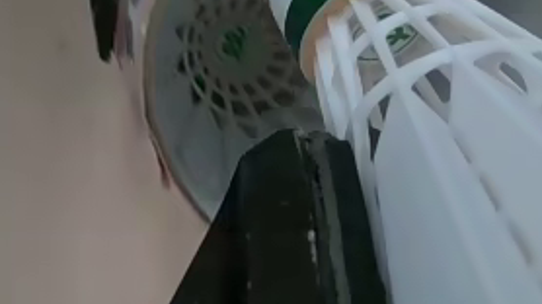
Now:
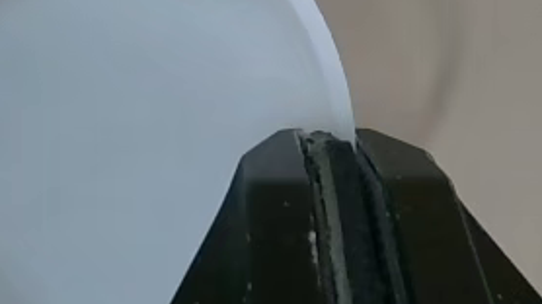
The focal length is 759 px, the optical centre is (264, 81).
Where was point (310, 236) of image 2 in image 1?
on the gripper
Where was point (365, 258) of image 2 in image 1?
on the gripper
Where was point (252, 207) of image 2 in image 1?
on the gripper
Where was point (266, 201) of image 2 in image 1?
on the gripper
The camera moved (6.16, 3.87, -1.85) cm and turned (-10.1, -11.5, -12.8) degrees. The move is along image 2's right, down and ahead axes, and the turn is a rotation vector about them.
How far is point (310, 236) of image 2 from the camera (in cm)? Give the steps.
Same point in image 1: it moves with the camera, so can't triangulate
Depth by eye ~ 6.7 cm
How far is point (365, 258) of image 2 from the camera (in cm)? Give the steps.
Same point in image 1: it moves with the camera, so can't triangulate
Depth by eye ~ 6.6 cm
